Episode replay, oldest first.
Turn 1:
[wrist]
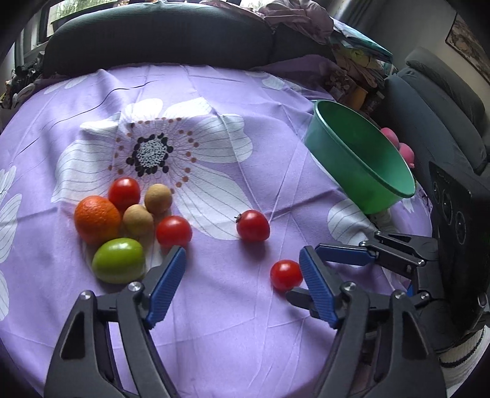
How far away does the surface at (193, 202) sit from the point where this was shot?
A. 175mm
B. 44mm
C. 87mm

A.

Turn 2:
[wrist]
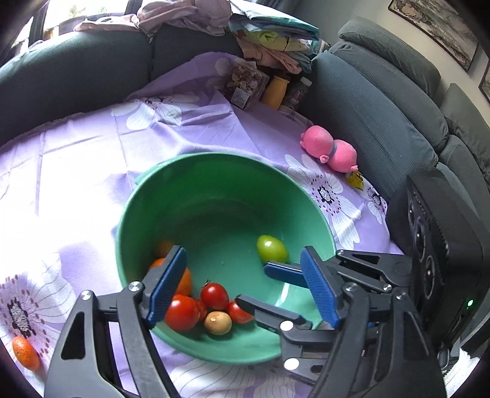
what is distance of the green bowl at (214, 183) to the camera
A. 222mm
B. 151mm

A.

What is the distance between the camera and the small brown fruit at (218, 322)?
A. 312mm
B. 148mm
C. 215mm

B.

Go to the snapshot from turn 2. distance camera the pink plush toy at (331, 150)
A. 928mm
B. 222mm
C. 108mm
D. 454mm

D.

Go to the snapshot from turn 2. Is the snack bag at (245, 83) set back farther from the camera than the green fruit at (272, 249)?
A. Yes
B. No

A.

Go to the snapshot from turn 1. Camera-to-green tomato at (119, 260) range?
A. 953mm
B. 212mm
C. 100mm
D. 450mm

C.

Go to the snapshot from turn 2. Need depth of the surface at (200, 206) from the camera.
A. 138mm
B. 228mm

B.

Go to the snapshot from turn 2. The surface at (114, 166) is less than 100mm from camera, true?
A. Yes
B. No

B.

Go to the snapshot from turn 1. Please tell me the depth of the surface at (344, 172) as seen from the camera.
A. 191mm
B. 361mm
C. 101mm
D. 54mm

A.

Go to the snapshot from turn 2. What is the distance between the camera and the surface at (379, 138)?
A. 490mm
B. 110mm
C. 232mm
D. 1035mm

A.

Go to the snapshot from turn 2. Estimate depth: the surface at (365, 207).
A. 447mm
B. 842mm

A.

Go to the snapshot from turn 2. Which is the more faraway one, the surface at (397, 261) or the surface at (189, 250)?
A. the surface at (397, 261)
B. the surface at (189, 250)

B.

